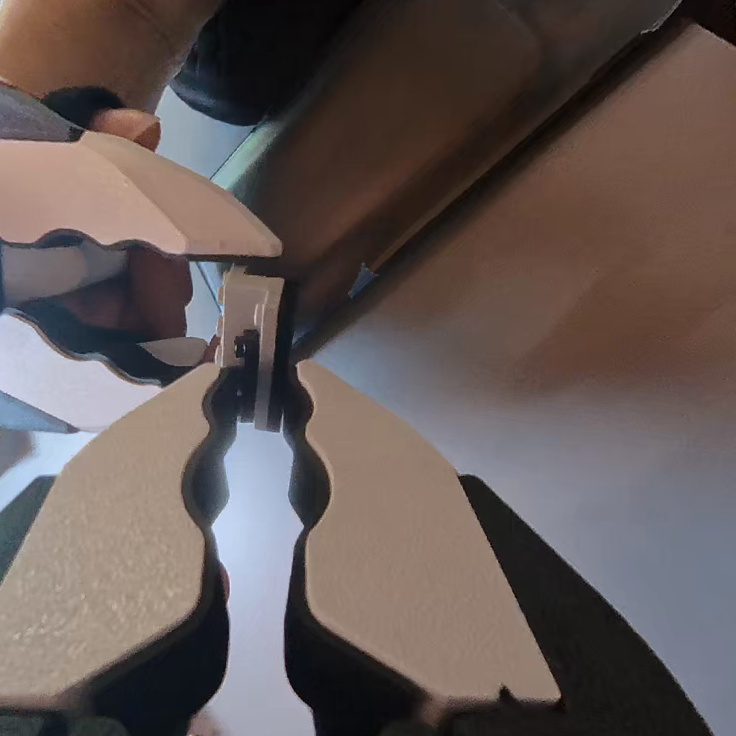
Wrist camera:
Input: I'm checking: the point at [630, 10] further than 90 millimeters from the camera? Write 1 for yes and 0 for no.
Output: 1
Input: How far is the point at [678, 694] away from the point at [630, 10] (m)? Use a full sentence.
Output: The vector from the point at [678, 694] to the point at [630, 10] has a length of 0.212 meters.
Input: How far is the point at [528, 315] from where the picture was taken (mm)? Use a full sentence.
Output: The point at [528, 315] lies at roughly 220 millimeters from the camera.
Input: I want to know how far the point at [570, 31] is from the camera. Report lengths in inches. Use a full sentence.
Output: The distance from the camera to the point at [570, 31] is 8.8 inches.
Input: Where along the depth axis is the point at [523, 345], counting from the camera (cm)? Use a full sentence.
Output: The distance from the camera to the point at [523, 345] is 21.8 centimeters.
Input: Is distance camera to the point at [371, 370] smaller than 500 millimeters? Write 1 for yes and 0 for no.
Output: 1
